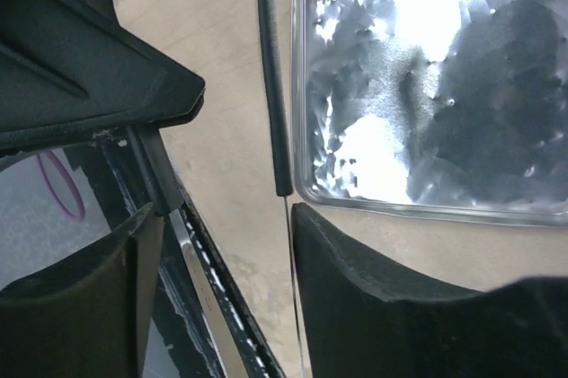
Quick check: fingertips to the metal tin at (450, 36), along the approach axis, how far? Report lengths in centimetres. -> 14.0
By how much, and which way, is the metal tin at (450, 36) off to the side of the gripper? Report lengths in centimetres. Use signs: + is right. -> 14.2
